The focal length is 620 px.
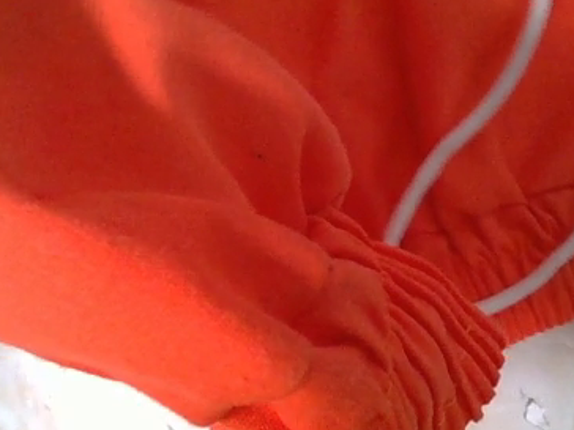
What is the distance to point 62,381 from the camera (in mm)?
244

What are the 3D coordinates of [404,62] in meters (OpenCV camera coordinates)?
(0.039, -0.051, 0.208)

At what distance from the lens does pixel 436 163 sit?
0.661ft

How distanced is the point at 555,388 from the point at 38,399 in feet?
0.634

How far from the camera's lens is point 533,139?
0.660 feet

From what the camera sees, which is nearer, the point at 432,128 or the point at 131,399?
the point at 432,128

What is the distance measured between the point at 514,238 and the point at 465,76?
56mm

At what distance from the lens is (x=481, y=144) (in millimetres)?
202

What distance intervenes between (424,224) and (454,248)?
0.013 m

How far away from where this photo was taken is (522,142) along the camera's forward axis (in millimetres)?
202

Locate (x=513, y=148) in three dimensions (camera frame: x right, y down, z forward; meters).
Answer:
(0.076, -0.022, 0.202)

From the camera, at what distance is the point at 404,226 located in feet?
0.664

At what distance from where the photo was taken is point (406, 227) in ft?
0.667

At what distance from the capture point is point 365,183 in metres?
0.207

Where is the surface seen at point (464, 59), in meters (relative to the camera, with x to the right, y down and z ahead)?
(0.059, -0.052, 0.205)

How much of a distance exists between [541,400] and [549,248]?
5.4 centimetres

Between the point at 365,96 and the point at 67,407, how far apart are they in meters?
0.161

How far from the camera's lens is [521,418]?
0.668 ft

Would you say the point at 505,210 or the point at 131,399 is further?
the point at 131,399
